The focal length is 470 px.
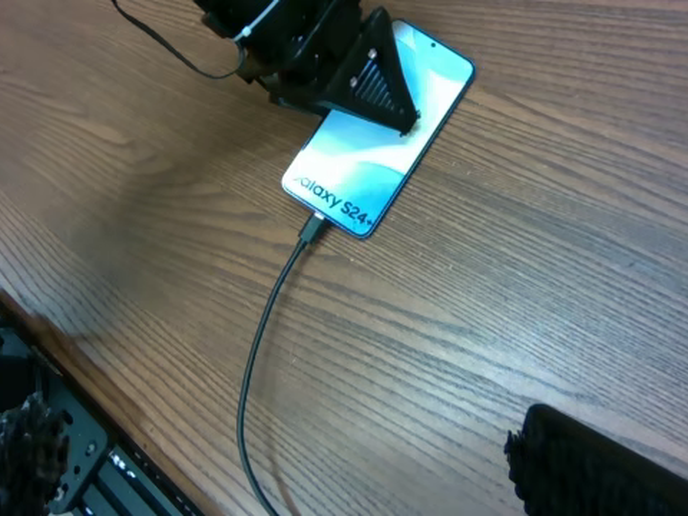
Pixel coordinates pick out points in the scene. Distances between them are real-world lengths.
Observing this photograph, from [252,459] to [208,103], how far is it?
0.312m

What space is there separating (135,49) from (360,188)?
0.326 m

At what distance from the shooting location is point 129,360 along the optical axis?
0.367 metres

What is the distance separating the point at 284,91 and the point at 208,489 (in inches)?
10.79

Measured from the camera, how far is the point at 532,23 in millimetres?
358

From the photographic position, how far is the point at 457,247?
1.060 ft

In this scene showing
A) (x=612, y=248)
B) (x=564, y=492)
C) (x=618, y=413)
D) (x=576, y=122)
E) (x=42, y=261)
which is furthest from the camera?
(x=42, y=261)

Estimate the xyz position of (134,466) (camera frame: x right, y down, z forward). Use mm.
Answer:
(-151, 150, 320)

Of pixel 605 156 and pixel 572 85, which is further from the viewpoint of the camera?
pixel 572 85

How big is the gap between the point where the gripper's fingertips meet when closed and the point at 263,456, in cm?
24.8

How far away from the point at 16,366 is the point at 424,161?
0.345 meters

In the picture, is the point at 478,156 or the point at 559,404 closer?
the point at 559,404

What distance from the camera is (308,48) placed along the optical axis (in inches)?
10.02

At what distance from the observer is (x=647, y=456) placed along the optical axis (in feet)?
0.861

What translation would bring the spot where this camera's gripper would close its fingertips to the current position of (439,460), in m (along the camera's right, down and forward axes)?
(0.067, 0.088, 0.193)

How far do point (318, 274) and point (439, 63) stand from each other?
18.2 cm

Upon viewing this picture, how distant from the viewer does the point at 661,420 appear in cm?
26.5

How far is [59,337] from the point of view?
39.4 centimetres

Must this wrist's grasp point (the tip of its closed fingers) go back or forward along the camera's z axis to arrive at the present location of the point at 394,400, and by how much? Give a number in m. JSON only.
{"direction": "forward", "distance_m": 0.210}

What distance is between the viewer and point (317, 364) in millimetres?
324

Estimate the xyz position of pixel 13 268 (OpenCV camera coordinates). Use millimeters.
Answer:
(-334, 11, 437)

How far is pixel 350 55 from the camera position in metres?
0.267

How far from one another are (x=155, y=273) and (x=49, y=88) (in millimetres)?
304

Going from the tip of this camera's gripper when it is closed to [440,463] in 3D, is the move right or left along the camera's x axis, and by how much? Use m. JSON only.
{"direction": "right", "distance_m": 0.067}

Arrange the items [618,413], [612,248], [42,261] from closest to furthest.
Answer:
[618,413], [612,248], [42,261]

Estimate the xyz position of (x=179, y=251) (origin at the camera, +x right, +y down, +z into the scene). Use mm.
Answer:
(-140, -5, 385)

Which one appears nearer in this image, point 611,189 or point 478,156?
point 611,189
